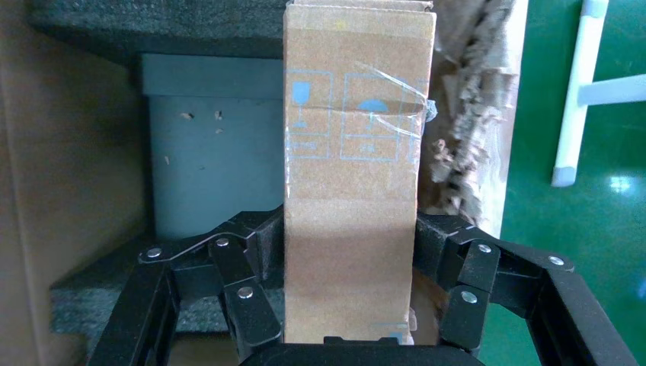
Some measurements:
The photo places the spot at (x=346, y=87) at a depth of 0.123 m.
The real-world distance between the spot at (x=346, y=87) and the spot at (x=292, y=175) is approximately 0.039 m.
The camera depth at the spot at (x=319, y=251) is 0.134 m.
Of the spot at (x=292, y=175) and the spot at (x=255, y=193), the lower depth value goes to the spot at (x=292, y=175).
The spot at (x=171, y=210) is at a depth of 0.354 m.
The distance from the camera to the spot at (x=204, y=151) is 0.342 m.
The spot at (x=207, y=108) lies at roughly 0.332 m from the camera.
